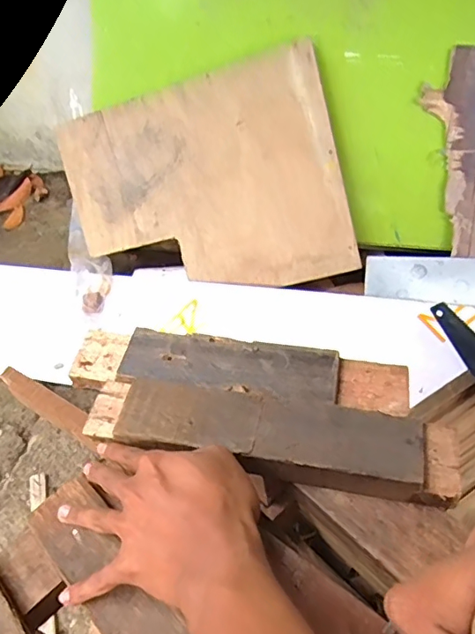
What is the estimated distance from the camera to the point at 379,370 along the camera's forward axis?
0.457 meters

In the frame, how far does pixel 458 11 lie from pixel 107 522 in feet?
2.996

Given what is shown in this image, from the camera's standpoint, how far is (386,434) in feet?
1.326

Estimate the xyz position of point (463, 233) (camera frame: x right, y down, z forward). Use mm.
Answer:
(393, -146, 902)

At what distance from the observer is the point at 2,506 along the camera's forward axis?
2.786ft

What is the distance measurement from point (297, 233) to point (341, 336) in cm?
20.4

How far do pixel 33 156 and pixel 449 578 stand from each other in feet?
4.669

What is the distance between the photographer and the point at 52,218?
125.1cm

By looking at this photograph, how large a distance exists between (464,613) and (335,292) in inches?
32.24

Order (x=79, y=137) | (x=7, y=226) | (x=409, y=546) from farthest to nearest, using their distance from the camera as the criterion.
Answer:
(x=7, y=226), (x=79, y=137), (x=409, y=546)

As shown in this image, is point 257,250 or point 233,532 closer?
point 233,532

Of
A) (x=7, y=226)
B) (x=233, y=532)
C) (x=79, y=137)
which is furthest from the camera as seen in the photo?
(x=7, y=226)

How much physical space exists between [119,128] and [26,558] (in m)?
0.780

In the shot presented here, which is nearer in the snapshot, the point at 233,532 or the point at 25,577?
the point at 233,532

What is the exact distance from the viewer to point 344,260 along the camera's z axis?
3.078ft

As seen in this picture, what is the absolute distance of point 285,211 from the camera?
3.088 ft

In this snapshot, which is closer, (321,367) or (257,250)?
(321,367)

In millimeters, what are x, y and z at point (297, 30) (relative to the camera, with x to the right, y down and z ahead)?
(105, -500, 908)

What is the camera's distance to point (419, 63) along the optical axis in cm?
87.3

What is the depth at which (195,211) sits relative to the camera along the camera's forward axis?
3.197 ft

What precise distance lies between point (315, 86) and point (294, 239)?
0.262m

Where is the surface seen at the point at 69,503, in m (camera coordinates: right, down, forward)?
(-0.141, 0.156, 0.433)

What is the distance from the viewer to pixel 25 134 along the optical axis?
1.324m
